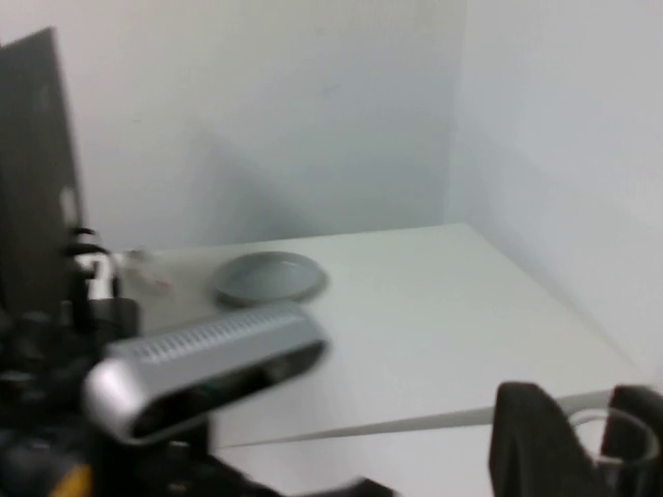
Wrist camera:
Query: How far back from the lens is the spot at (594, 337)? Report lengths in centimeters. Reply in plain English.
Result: Roughly 75.7 cm.
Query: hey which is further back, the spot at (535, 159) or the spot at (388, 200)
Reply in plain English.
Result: The spot at (388, 200) lies farther out.
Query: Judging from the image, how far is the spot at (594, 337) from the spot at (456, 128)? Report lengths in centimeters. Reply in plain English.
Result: Somewhere around 51.8 cm.
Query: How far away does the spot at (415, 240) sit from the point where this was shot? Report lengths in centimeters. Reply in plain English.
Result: The spot at (415, 240) sits about 105.7 cm away.
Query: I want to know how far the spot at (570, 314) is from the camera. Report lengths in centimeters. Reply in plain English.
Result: About 80.8 cm from the camera.
